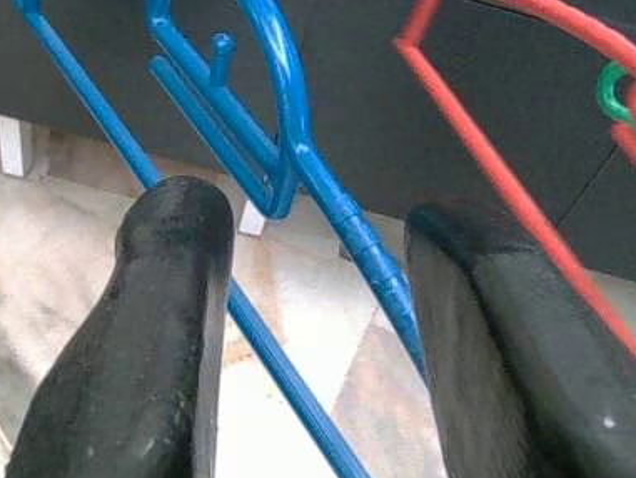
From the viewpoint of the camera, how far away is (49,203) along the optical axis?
3.512 ft

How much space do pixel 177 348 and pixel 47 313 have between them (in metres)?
0.964

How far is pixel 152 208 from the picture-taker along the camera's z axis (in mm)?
89

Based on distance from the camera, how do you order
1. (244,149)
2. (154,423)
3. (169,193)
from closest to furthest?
1. (154,423)
2. (169,193)
3. (244,149)

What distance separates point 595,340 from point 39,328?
964 millimetres

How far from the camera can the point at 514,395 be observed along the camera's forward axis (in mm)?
66

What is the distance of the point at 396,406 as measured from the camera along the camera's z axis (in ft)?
3.276

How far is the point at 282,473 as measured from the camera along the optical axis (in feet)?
2.928

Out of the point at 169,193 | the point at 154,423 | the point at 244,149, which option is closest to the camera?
the point at 154,423

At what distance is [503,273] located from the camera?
7.4cm

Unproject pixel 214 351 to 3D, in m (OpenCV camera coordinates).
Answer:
(-0.011, 0.012, 0.074)

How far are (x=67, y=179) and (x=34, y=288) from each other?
223 mm

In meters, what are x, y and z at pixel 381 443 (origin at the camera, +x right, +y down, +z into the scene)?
(0.085, 0.278, 0.956)

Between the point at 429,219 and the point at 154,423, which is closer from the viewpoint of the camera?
the point at 154,423

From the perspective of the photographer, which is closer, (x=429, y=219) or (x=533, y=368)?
(x=533, y=368)

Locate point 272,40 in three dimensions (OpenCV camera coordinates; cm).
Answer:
(-1.0, -4.6, 15.6)

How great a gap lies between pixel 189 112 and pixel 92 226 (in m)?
0.913

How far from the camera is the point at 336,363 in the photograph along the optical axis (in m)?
1.019

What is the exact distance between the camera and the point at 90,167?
1139mm

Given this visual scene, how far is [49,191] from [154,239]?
1094mm

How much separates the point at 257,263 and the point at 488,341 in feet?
3.403

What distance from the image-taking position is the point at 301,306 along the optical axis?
3.501 feet
